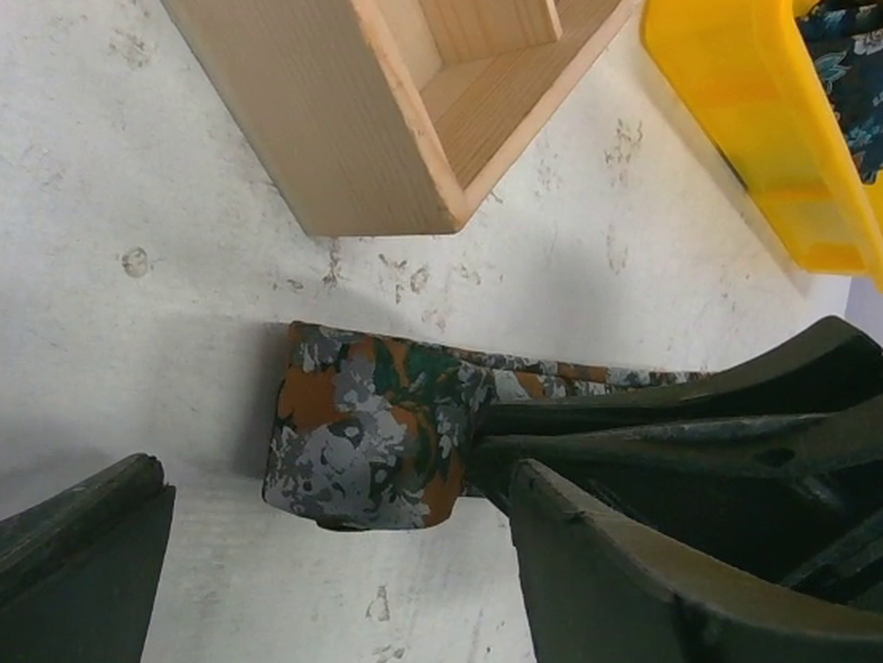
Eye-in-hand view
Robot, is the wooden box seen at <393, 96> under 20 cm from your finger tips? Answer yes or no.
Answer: yes
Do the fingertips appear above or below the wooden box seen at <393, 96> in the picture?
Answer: below
